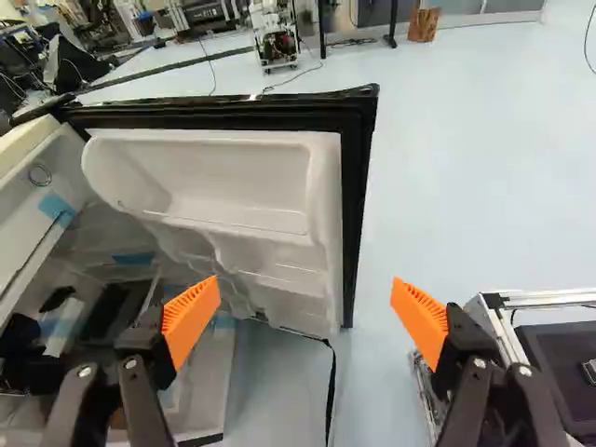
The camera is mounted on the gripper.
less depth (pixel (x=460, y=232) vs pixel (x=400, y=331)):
pixel (x=400, y=331)
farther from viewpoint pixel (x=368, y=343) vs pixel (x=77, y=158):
pixel (x=368, y=343)
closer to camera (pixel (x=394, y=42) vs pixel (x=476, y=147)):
pixel (x=476, y=147)
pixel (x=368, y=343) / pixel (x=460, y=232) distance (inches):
28
